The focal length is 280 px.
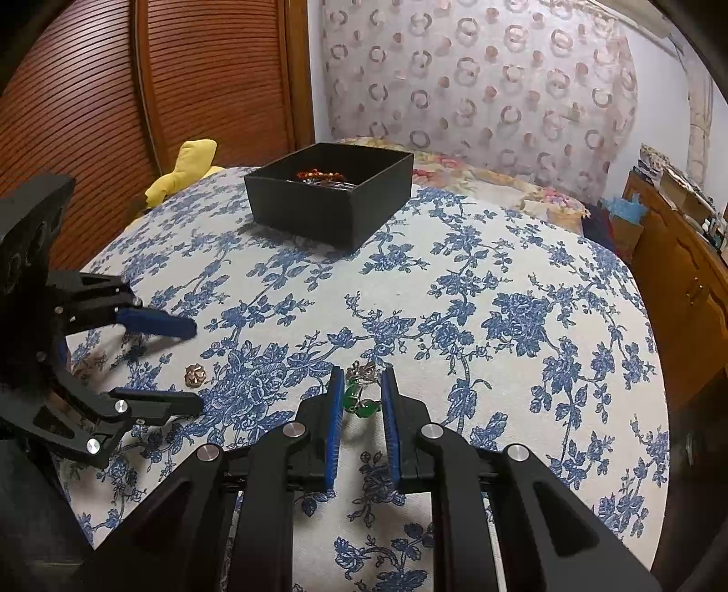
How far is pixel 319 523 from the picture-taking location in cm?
10.1

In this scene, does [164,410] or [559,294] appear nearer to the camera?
[164,410]

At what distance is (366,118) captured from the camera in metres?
1.821

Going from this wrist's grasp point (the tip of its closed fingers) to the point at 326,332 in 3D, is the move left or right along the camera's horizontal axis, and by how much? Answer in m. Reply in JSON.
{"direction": "left", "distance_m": 0.024}

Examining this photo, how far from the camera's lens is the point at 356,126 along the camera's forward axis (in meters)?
1.902

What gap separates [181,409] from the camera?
12.5cm

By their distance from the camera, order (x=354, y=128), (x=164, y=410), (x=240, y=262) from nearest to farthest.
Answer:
(x=164, y=410)
(x=240, y=262)
(x=354, y=128)

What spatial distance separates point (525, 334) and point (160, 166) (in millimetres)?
1045

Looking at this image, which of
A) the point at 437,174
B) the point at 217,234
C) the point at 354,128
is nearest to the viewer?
the point at 217,234

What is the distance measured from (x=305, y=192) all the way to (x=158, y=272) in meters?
0.177

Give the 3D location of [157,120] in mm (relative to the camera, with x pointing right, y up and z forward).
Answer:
(-661, 601, 565)

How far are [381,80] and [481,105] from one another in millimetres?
746

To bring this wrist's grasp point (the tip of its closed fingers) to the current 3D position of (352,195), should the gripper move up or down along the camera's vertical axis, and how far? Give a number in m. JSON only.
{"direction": "up", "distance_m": 0.119}

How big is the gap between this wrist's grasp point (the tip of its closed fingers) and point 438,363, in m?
0.053

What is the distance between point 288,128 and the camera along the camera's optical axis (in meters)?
1.152

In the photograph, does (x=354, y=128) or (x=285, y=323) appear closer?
(x=285, y=323)

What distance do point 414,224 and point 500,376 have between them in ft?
0.564

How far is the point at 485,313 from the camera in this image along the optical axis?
0.608ft

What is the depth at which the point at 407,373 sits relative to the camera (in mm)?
156

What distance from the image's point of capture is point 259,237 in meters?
0.260

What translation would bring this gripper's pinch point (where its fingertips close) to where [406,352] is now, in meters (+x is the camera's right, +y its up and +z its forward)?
(0.025, 0.010, 0.037)

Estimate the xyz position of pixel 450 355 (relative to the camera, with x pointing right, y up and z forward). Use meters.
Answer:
(0.053, -0.029, 0.163)

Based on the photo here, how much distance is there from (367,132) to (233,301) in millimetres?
2203

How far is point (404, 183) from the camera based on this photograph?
0.271 m

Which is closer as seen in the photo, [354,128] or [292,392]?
[292,392]

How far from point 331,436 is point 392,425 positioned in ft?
0.067

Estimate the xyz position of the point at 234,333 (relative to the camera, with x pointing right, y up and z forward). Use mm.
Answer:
(-88, -18, 179)
